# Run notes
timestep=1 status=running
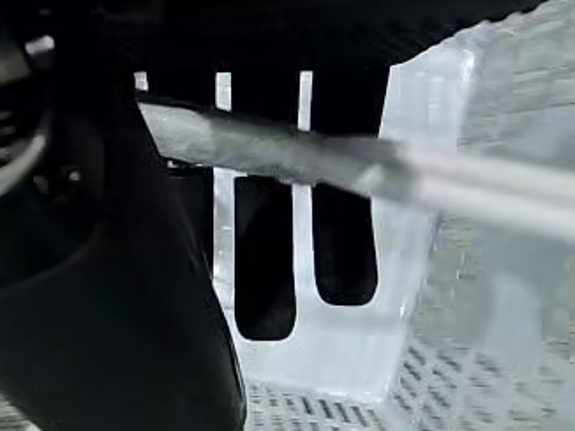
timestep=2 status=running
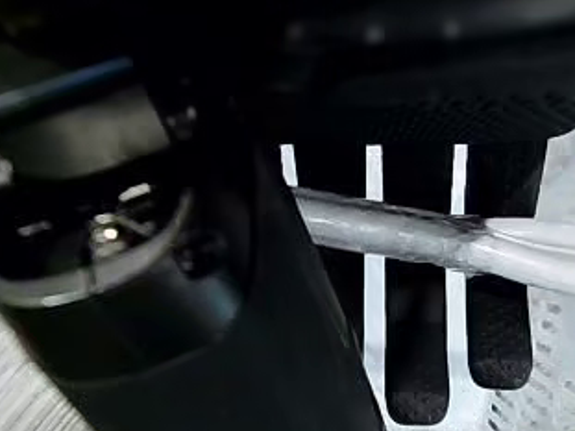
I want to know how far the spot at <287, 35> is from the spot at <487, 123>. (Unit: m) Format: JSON {"estimate_m": 0.029}
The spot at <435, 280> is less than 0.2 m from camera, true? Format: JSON {"estimate": true}
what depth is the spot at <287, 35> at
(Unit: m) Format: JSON {"estimate_m": 0.054}
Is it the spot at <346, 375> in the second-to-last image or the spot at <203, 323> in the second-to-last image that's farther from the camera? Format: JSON {"estimate": "spot at <346, 375> in the second-to-last image"}
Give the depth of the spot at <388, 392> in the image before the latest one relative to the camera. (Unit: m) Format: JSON {"estimate_m": 0.415}
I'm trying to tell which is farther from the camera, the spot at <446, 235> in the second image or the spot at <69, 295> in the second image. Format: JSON {"estimate": "spot at <446, 235> in the second image"}
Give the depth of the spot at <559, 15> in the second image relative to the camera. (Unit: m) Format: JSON {"estimate_m": 0.053}
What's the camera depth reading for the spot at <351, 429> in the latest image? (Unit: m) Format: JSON {"estimate_m": 0.071}
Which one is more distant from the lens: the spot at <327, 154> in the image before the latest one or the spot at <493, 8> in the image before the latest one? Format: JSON {"estimate": "spot at <327, 154> in the image before the latest one"}
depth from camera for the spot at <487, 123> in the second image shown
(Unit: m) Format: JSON {"estimate_m": 0.070}
